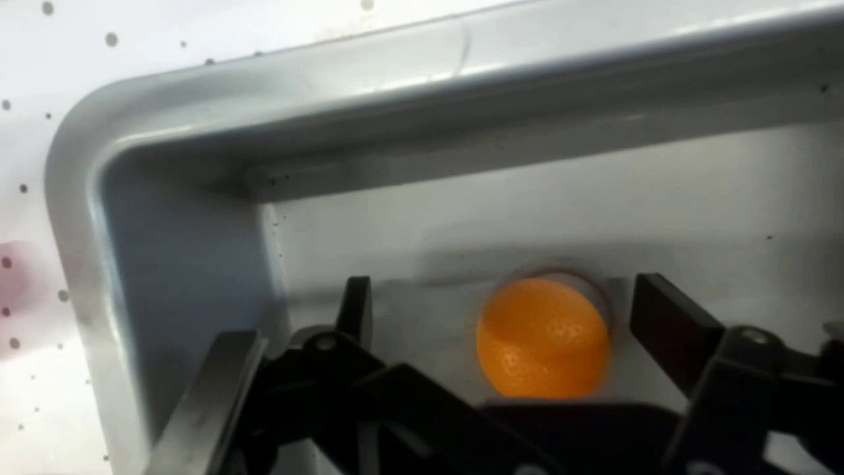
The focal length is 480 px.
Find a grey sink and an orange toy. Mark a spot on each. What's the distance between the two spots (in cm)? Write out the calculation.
Grey sink: pixel (316, 89), depth ≈ 10.7 cm
Orange toy: pixel (542, 338), depth ≈ 14.5 cm
Gap in the image plane ≈ 8.7 cm
Depth gap = 14.5 − 10.7 = 3.8 cm
Straight-line distance = √(gap in the image plane² + depth gap²) = √(8.7² + 3.8²) = 9.5 cm
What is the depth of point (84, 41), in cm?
11.4
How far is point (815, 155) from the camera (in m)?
0.153
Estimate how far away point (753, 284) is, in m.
0.163
